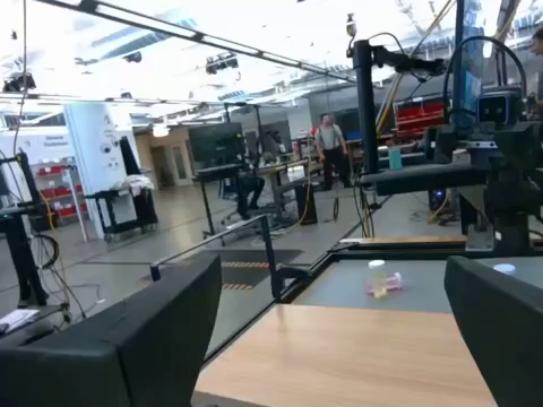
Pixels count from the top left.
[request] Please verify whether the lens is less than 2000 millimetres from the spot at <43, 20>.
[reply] no
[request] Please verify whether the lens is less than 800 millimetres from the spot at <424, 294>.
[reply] yes
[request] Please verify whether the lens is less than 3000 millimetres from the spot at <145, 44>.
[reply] no
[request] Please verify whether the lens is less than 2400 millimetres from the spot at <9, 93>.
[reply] no
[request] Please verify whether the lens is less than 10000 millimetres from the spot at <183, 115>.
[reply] yes
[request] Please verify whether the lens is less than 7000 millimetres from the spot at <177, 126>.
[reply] yes
